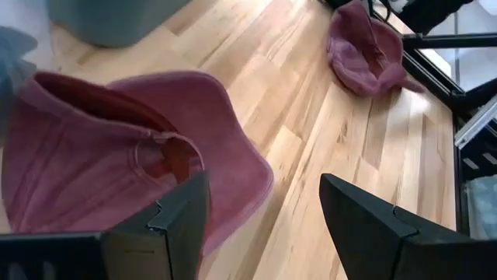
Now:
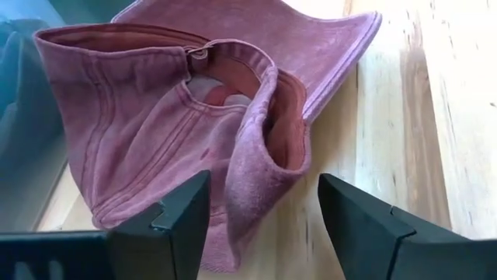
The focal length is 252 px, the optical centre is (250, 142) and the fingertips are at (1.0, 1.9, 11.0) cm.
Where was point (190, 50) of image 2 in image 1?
[154, 136]
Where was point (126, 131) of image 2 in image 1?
[70, 169]
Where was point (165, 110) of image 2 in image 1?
[112, 166]
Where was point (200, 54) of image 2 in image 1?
[159, 140]
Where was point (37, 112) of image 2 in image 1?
out of view
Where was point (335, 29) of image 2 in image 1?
[250, 161]
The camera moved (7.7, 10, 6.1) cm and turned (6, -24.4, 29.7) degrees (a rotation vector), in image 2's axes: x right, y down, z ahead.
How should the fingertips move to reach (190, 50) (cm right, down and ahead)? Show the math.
Same point in image 1: (154, 136)
Lens distortion: small
Without the rotation = (154, 136) rotated by (-6, 24.4, -29.7) degrees = (276, 181)
Parallax in y = 181 - 50 = 131 px
Pixels from centre = 181 - 142 = 39 px
Depth = (focal length * move down - pixels from centre * move ahead) / parallax = (252 * 10 - 39 * 6.1) / 131 = (2520 - 237.9) / 131 = 2282.1 / 131 = 17.4 cm
Right of the camera = (x - centre x) * depth / focal length = (190 - 250) * 17.4 / 252 = -4.1 cm
Down from the camera = (y - centre y) * depth / focal length = (50 - 142) * 17.4 / 252 = -6.4 cm
Offset = (right, down, depth) - fingertips = (-4.1, -6.4, 17.4) - (1.0, 1.9, 11.0) = (-5.1, -8.3, 6.4) cm
Between the fingers? no
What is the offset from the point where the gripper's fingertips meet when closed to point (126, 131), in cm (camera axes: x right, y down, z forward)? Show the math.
Same point in image 1: (70, 169)
Lens distortion: small
Without the rotation = (70, 169) rotated by (-6, 24.4, -29.7) degrees = (230, 239)
Parallax in y = 239 - 131 = 108 px
Pixels from centre = 239 - 142 = 97 px
Depth = (focal length * move down - pixels from centre * move ahead) / parallax = (252 * 10 - 97 * 6.1) / 108 = (2520 - 591.7) / 108 = 1928.3 / 108 = 17.9 cm
Right of the camera = (x - centre x) * depth / focal length = (126 - 250) * 17.9 / 252 = -8.8 cm
Down from the camera = (y - centre y) * depth / focal length = (131 - 142) * 17.9 / 252 = -0.8 cm
Offset = (right, down, depth) - fingertips = (-8.8, -0.8, 17.9) - (1.0, 1.9, 11.0) = (-9.8, -2.7, 6.9) cm
Between the fingers? no
